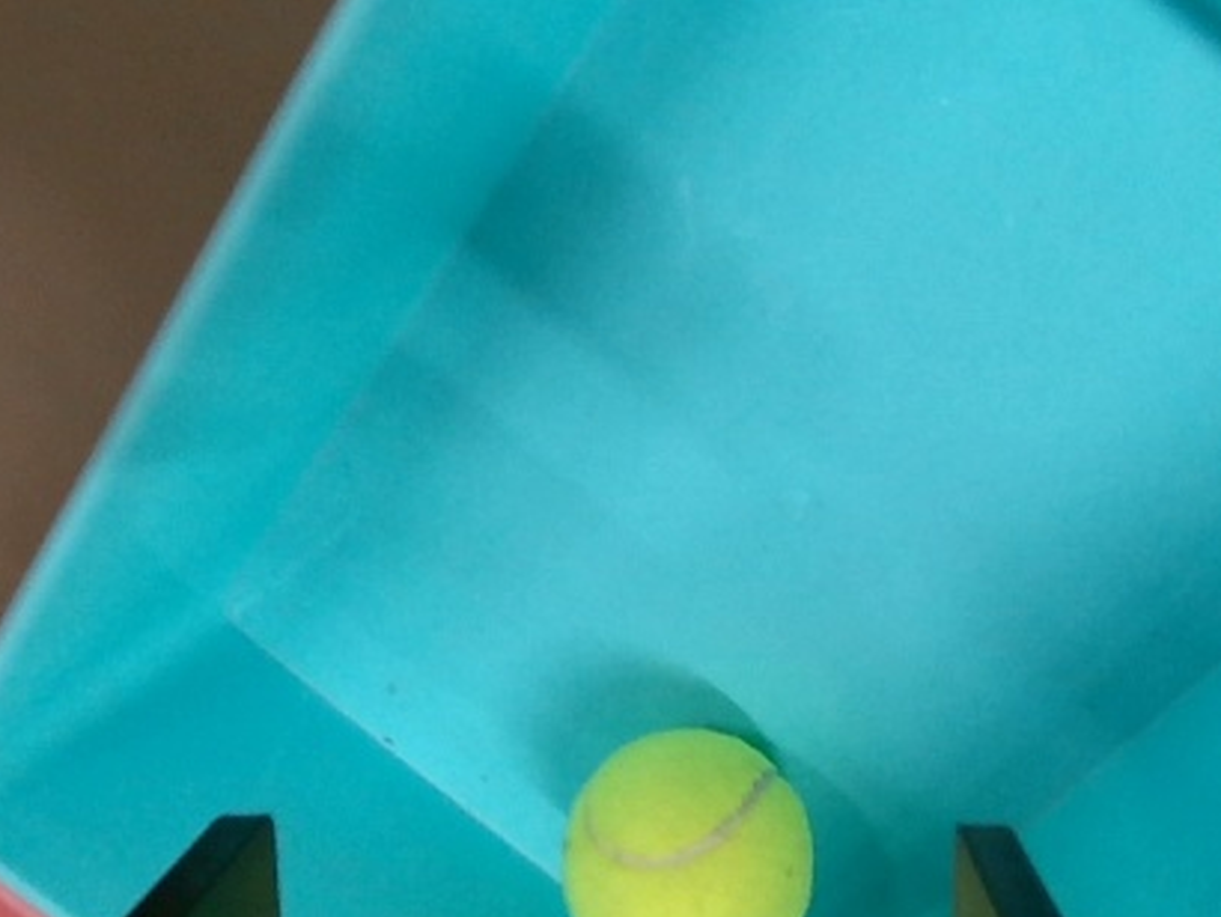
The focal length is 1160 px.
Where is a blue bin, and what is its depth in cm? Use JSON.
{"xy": [909, 254], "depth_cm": 27.3}
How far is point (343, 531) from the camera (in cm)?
33.0
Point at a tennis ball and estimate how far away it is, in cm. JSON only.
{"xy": [689, 841], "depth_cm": 27.7}
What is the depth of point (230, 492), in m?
0.291
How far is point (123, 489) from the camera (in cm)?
23.7
